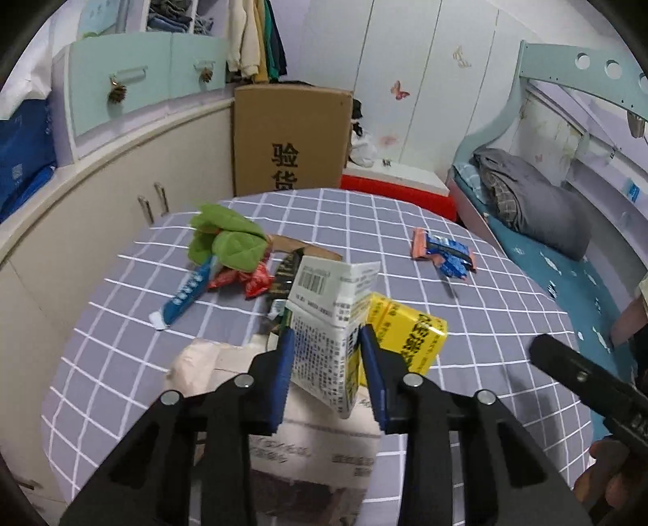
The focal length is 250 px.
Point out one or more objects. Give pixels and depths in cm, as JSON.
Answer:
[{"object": "cardboard box", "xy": [292, 142], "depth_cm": 83.7}, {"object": "green cloth", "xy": [227, 239], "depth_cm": 17.2}, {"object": "red wrapper", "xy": [257, 280], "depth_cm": 19.9}, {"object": "blue tube-like packet", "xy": [186, 293], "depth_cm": 17.9}, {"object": "yellow box", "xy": [413, 336], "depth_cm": 14.2}, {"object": "checked bench", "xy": [494, 357], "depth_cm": 18.3}]

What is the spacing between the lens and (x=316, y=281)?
111 mm

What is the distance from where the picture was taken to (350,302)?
100 millimetres

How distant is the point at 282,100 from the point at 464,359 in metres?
0.908

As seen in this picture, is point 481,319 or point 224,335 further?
point 481,319

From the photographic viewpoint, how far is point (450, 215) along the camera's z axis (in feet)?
4.473

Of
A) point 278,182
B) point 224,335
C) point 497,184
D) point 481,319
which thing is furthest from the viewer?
point 497,184

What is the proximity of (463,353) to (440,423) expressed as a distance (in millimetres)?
159

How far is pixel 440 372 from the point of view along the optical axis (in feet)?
0.564

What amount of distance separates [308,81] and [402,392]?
162.0 centimetres

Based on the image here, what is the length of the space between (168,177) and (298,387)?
65.2 cm

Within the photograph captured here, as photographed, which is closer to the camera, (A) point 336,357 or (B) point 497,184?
(A) point 336,357

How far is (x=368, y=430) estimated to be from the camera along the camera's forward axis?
0.413 ft

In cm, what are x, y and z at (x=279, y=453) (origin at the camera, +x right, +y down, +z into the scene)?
(-2.6, 10.2, 11.0)

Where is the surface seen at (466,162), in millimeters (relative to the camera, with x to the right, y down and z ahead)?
(952, -733, 1385)

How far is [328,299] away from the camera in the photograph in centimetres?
10.5

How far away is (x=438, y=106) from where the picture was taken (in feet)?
3.945

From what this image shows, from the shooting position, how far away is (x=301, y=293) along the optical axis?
11.8 cm
